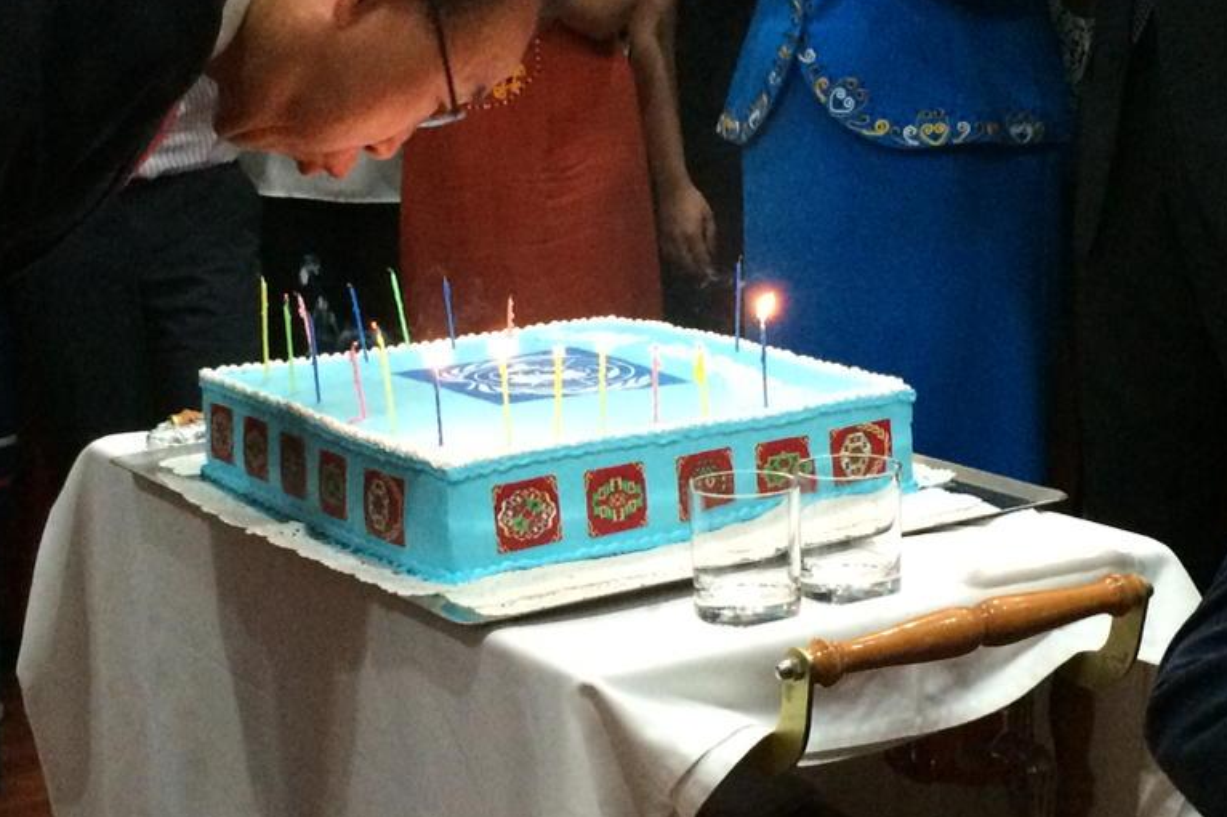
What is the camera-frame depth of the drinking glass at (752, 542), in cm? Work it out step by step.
Opposite edges: (726, 477), (726, 625)
Physical span across the line of sight ≈ 10.5 cm
Span in the image = 625 − 477 = 148 px
Focal length ≈ 2100 px
Depth = focal length × physical span ÷ span in the image = 2100 × 10.5 ÷ 148 = 149.0 cm
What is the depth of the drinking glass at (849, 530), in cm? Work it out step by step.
Opposite edges: (857, 462), (856, 602)
Physical span across the line of sight ≈ 10.1 cm
Span in the image = √((857 − 856)² + (602 − 462)²) = 140 px
Depth = focal length × physical span ÷ span in the image = 2100 × 10.1 ÷ 140 = 151.5 cm
